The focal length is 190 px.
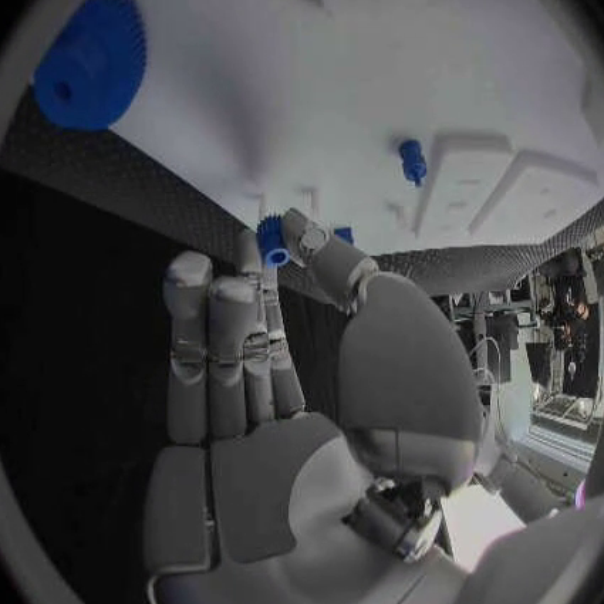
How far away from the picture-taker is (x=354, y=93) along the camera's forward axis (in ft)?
0.213

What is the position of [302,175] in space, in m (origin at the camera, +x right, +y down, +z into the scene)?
(0.000, -0.069, 0.119)

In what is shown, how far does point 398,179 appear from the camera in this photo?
0.115 m

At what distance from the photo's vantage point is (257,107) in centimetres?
7.3

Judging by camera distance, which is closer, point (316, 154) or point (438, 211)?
point (316, 154)

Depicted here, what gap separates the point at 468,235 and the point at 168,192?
301 mm

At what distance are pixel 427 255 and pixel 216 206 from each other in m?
0.278

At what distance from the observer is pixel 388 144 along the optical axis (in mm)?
89

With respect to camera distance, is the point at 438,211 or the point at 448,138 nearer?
the point at 448,138

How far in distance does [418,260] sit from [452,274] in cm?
15.1

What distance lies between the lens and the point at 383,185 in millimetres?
123

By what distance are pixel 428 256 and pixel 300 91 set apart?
0.873 ft

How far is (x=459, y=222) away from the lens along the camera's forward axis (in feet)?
0.456

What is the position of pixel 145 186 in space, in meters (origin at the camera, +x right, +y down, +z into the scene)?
(-0.122, -0.072, 0.110)

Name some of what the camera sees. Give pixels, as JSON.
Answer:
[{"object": "larger blue plastic gear", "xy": [90, 57]}]

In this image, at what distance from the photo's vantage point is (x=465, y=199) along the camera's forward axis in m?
0.108

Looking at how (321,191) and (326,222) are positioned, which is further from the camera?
(326,222)

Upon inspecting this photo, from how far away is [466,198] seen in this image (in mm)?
106
